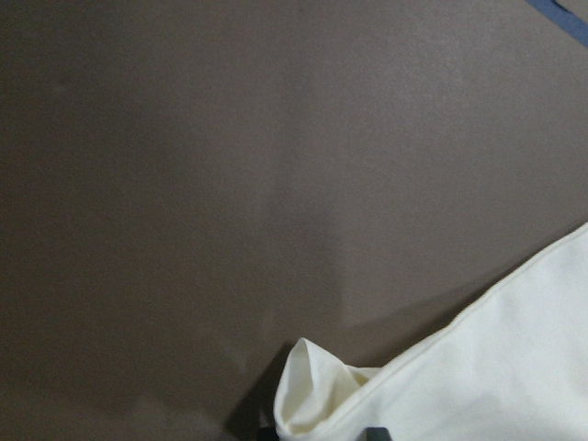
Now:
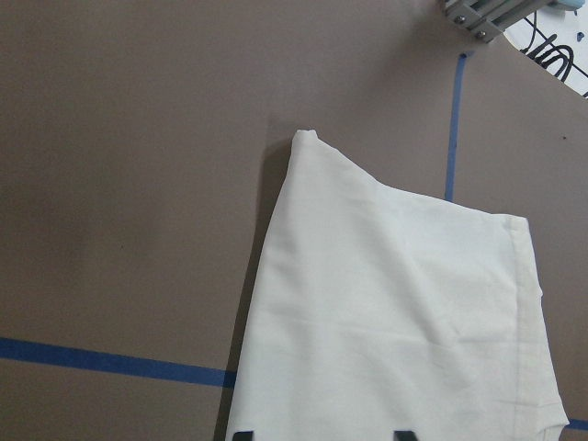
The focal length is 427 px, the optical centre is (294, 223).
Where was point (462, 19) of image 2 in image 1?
out of view
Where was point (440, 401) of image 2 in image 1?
out of view
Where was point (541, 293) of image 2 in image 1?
out of view
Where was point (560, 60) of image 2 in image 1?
out of view
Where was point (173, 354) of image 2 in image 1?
out of view
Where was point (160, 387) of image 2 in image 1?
out of view
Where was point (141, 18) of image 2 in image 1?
out of view
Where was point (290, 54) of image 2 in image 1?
out of view
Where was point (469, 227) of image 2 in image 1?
out of view
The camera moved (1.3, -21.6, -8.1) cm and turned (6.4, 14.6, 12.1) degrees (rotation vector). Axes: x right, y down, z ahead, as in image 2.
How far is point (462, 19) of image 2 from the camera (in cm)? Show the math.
In image 1: out of view, so can't triangulate
Depth ≈ 43.5 cm
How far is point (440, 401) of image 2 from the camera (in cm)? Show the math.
In image 1: out of view, so can't triangulate
Depth ≈ 35.0 cm
